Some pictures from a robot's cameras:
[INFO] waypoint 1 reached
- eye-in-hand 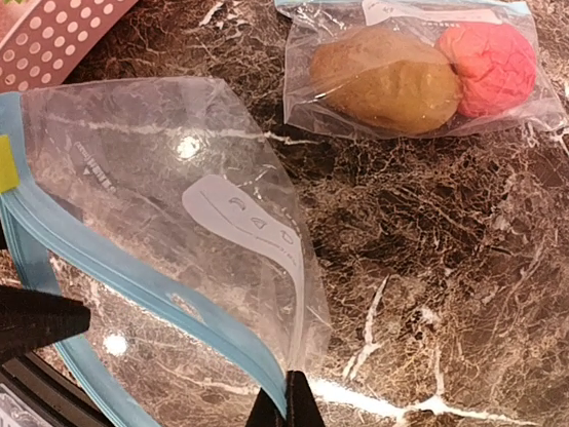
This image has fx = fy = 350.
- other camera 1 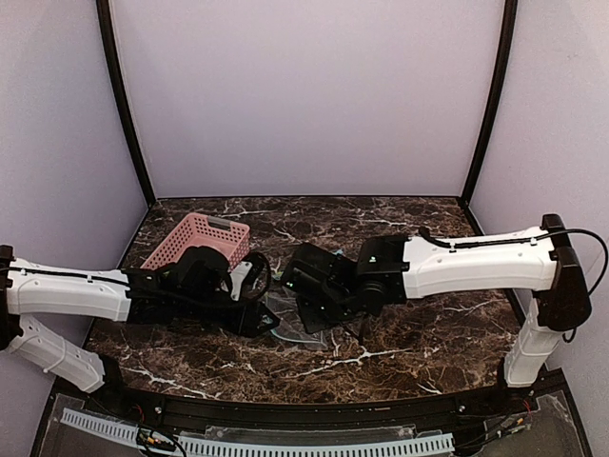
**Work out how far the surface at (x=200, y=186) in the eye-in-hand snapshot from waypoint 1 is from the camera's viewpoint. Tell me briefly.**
Roughly 221 millimetres from the viewpoint.

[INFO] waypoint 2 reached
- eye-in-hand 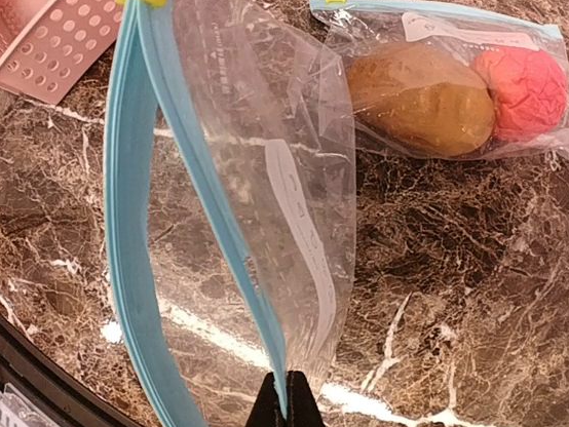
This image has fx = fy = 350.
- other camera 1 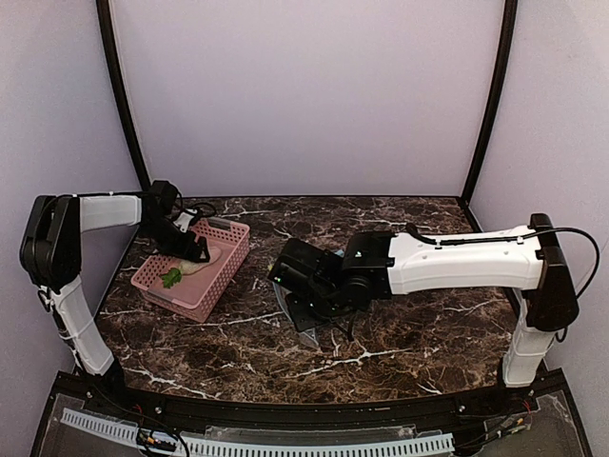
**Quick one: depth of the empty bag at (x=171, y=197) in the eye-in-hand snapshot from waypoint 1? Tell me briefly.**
Close to 223 millimetres.

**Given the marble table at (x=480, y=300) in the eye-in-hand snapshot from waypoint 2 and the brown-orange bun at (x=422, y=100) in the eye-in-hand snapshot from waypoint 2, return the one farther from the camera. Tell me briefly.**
That would be the marble table.

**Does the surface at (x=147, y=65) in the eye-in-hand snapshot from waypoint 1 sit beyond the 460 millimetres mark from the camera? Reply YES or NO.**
NO

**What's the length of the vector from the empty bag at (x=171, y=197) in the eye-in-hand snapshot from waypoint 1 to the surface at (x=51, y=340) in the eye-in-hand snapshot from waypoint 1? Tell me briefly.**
roughly 143 millimetres

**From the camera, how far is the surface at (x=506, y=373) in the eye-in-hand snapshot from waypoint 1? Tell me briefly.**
Maybe 200 millimetres.

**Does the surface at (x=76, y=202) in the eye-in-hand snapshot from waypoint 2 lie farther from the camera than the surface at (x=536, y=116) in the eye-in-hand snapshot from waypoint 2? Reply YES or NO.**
YES

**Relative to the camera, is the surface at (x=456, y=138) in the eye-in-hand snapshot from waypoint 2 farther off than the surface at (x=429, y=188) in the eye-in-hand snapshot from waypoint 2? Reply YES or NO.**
NO

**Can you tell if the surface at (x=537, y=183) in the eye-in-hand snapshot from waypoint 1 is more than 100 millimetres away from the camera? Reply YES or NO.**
YES

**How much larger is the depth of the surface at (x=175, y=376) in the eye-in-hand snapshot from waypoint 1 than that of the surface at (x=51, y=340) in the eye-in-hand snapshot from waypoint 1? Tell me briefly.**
128 millimetres, approximately.

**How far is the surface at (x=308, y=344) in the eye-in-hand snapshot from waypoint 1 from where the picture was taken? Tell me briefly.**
It's about 212 millimetres away.

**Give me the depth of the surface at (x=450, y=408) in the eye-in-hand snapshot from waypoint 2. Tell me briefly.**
I'd estimate 204 millimetres.

